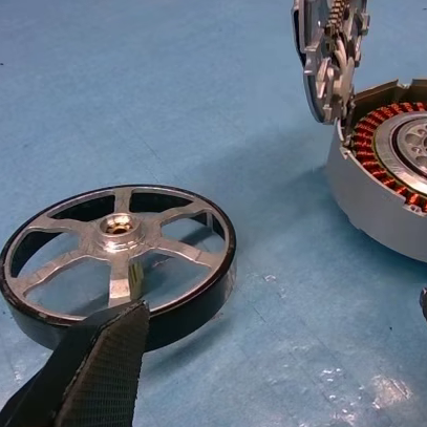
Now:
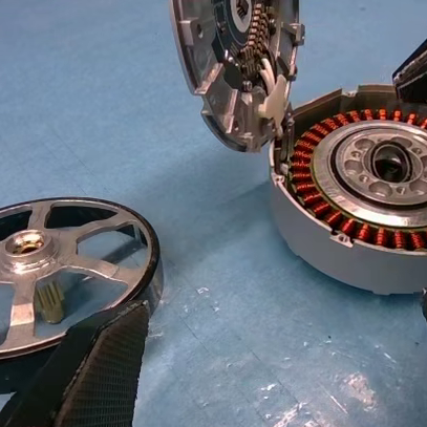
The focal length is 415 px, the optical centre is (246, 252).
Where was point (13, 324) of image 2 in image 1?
[112, 297]
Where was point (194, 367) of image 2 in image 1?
[262, 348]
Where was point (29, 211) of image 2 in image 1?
[112, 196]
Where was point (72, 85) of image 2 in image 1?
[143, 78]
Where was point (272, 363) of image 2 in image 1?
[336, 349]
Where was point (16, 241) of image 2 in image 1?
[108, 223]
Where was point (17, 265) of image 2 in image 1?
[109, 245]
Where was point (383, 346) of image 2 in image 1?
out of view
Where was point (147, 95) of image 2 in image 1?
[214, 90]
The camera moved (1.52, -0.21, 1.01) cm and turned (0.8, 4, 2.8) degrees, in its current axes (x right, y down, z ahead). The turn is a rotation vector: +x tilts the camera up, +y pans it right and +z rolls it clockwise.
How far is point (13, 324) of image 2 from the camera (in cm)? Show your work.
Same point in image 1: (112, 297)
Lens distortion: small
With the camera's turn undone = (112, 297) rotated by (-0.8, -4, -2.8) degrees = (82, 311)
Disparity in x = 82 - 13 = 69 px
Pixels from centre = 82 - 246 = -164 px
Depth = (focal length * move right - pixels from centre * move ahead) / disparity = (415 * 1.52 - (-164) * 1.01) / 69 = (630.8 - (-165.64)) / 69 = 796.44 / 69 = 11.5 cm
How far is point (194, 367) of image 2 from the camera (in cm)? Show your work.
Same point in image 1: (262, 348)
Lens distortion: small
With the camera's turn undone = (262, 348) rotated by (-0.8, -4, -2.8) degrees = (238, 354)
Disparity in x = 238 - 194 = 44 px
Pixels from centre = 238 - 246 = -8 px
Depth = (focal length * move right - pixels from centre * move ahead) / disparity = (415 * 1.52 - (-8) * 1.01) / 44 = (630.8 - (-8.08)) / 44 = 638.88 / 44 = 14.5 cm
